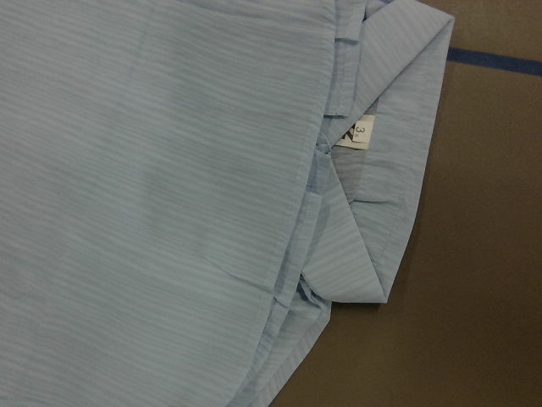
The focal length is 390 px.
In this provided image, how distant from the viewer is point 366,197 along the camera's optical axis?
27.3 centimetres

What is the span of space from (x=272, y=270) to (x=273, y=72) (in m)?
0.142

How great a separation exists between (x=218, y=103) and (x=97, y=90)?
0.314ft

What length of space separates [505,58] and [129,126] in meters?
0.272

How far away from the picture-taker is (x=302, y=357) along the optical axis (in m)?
0.270

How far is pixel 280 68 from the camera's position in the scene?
0.935 feet

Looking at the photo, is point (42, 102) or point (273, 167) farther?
point (42, 102)

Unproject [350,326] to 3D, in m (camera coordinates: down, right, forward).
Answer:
(0.086, 0.054, 0.270)

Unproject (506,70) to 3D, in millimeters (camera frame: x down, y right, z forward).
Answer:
(-90, 161, 269)

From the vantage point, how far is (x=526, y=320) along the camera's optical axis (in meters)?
0.257

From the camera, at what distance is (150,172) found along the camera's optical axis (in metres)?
0.290

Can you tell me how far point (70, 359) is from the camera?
11.12 inches

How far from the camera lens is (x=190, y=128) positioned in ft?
0.951

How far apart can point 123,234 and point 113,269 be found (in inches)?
1.03

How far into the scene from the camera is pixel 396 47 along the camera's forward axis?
0.896 feet

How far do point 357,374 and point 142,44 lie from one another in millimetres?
286

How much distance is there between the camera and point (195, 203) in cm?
28.5

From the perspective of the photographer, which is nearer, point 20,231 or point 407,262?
point 407,262

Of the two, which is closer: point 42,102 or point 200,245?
point 200,245

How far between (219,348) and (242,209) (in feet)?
0.325

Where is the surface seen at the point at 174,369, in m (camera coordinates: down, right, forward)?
(0.118, -0.069, 0.276)
